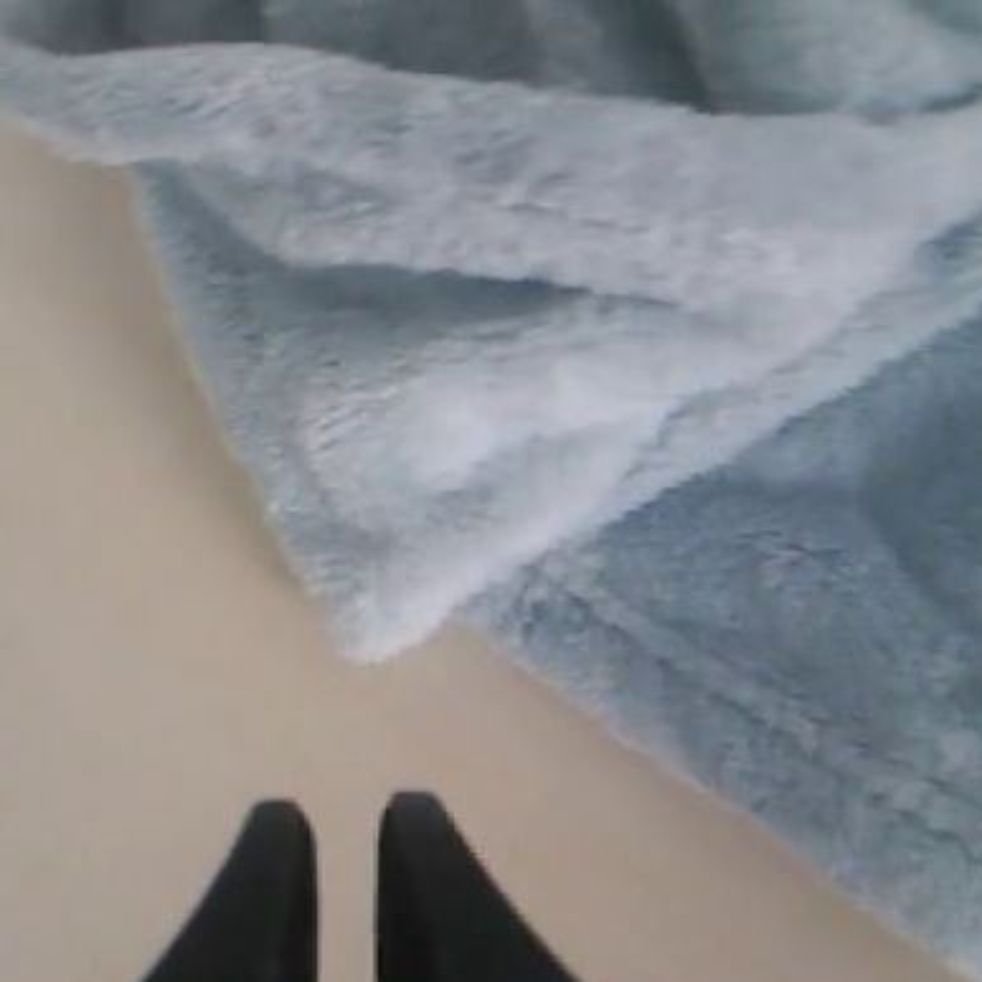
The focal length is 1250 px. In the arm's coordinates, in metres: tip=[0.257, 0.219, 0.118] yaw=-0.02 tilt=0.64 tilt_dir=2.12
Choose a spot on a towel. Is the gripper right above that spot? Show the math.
Towel: at (752, 458)
Where the gripper would land: (566, 835)
Error right in the image ≈ 0.036 m
Error up in the image ≈ 0.066 m
Image right, in the arm's axes = (cos(yaw), sin(yaw)) = (cos(-0.02), sin(-0.02)) = (1.000, -0.020)
Image up, in the arm's axes = (-sin(yaw), cos(yaw)) = (0.020, 1.000)
Move = error right × image right + error up × image up = 0.036 × (1.000, -0.020) + 0.066 × (0.020, 1.000) = (0.037, 0.065) m
Goal = tip + move = (0.257, 0.219) + (0.037, 0.065) = (0.294, 0.284) m
Distance to move = √(0.037² + 0.065²) = 0.075 m
Lined up (within 0.02 m)? 0.075 ≥ 0.02, so no
